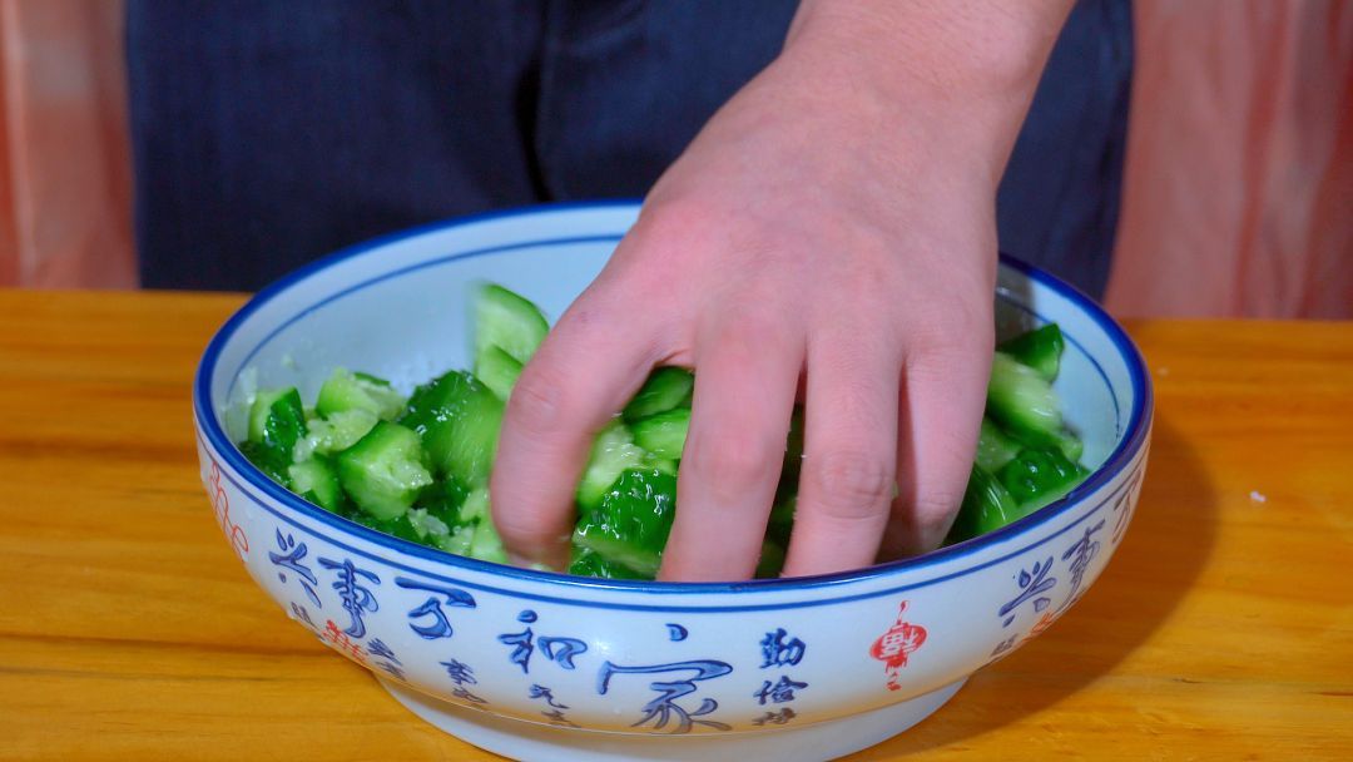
How far back from the lens is the spot at (x=137, y=384)? I need it in inches. Answer in a sentence. The spot at (x=137, y=384) appears at a camera distance of 29.5 inches.
What's the distance from my viewpoint to the spot at (x=938, y=350)? I need it in inches. Answer in a sentence. The distance between the lens and the spot at (x=938, y=350) is 20.8 inches.
Find the depth of the green cucumber piece seen at (x=457, y=425). I need it in inches. Answer in a sentence. In camera coordinates, the green cucumber piece seen at (x=457, y=425) has a depth of 23.3 inches.
Tell me how much more distant the spot at (x=509, y=238) is than the spot at (x=606, y=306). I need it in inches. Answer in a sentence. Along the optical axis, the spot at (x=509, y=238) lies beyond the spot at (x=606, y=306) by 6.4 inches.
How far is it from the green cucumber piece seen at (x=457, y=425) over to the spot at (x=938, y=350)? I need it in inches. Answer in a sentence. The straight-line distance between the green cucumber piece seen at (x=457, y=425) and the spot at (x=938, y=350) is 5.7 inches.
